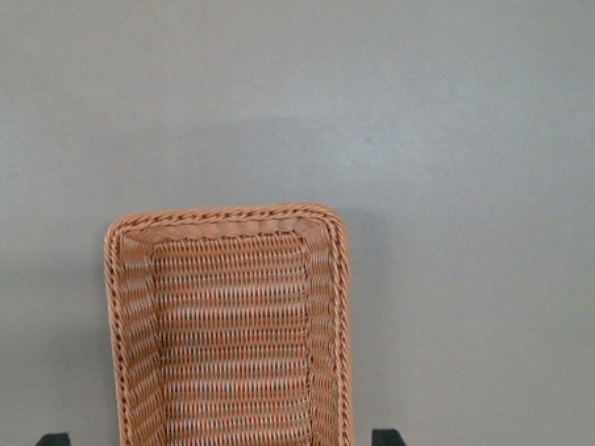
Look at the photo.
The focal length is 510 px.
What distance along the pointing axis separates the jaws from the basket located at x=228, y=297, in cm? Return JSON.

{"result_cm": 40.5}

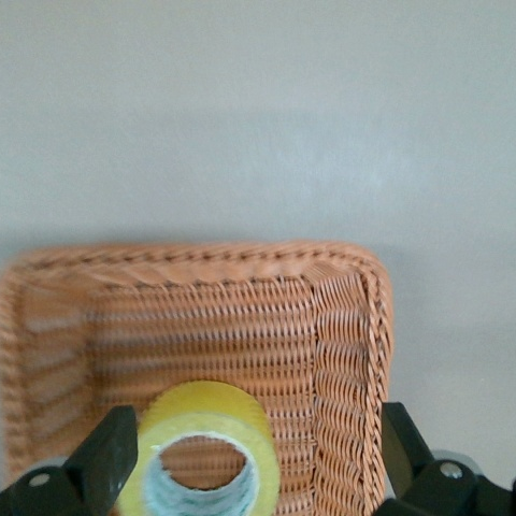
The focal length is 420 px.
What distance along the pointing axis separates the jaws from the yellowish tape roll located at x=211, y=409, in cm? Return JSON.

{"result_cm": 10.9}

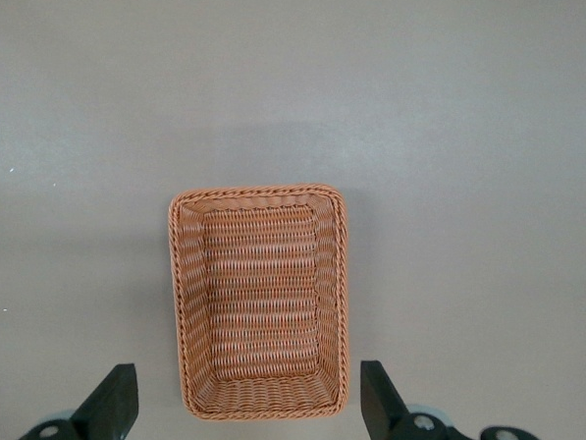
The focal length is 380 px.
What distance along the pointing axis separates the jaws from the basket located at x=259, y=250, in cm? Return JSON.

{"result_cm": 41.8}

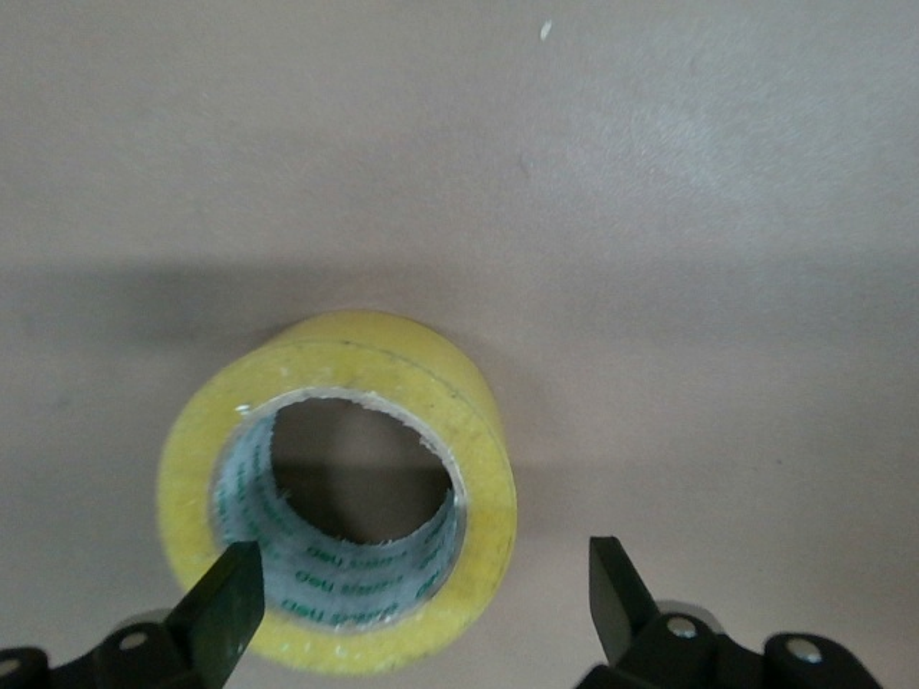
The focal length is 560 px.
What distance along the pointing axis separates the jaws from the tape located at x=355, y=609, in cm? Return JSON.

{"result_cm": 1.3}

